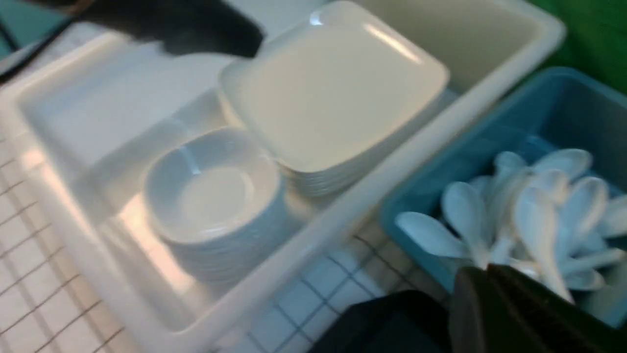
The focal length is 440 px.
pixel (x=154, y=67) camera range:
0.596 m.
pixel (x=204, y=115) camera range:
0.652 m.
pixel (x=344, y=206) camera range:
0.388 m.
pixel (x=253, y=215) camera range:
0.410 m.
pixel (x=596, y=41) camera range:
0.472 m.
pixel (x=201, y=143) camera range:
0.462 m.
